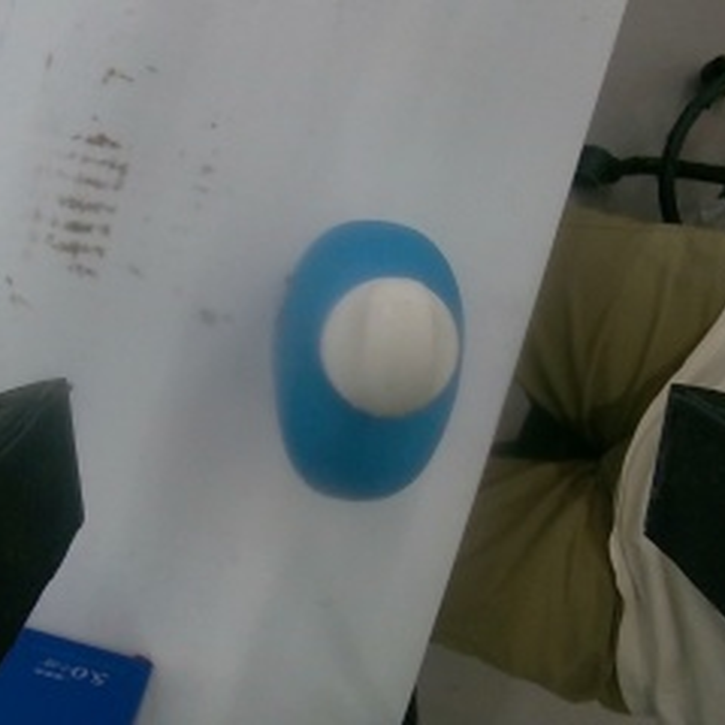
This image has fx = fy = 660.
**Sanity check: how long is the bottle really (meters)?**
0.080 m

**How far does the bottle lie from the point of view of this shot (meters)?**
0.149 m

